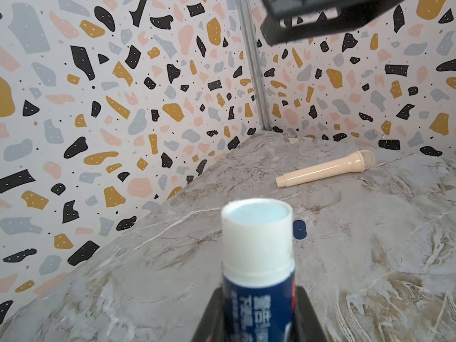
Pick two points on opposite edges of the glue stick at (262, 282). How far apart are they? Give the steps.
Real size: about 2.2 cm
Edges: (222, 283), (294, 282)
Size in the image = sqrt((294 - 222)^2 + (283 - 282)^2) = 72 px
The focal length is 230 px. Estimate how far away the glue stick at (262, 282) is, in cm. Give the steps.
Distance from the camera = focal length * real size / size in the image = 230 * 2.2 / 72 = 7.0 cm
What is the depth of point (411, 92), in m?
0.58
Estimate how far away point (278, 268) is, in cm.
6.6
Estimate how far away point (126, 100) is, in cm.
52.9
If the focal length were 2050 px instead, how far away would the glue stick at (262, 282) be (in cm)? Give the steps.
Distance from the camera = focal length * real size / size in the image = 2050 * 2.2 / 72 = 62.6 cm
